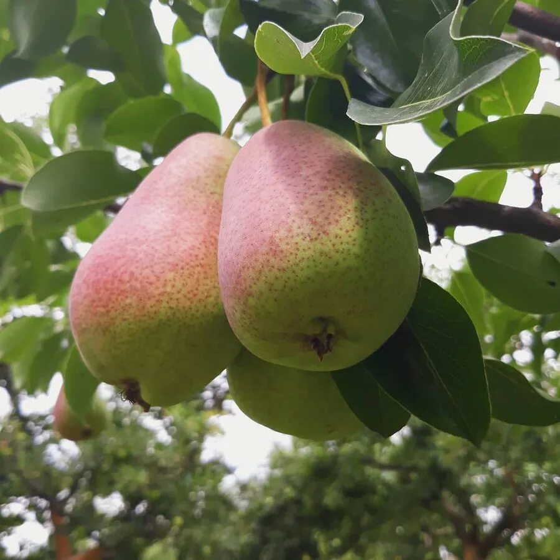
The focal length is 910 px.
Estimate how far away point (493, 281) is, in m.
0.407
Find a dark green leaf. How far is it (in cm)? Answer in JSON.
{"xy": [443, 73], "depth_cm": 25.5}
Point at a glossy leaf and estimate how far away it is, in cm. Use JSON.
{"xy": [437, 366], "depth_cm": 30.9}
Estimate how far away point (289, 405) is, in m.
0.335
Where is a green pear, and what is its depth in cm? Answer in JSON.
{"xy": [160, 282], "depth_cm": 29.9}
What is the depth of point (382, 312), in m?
0.274
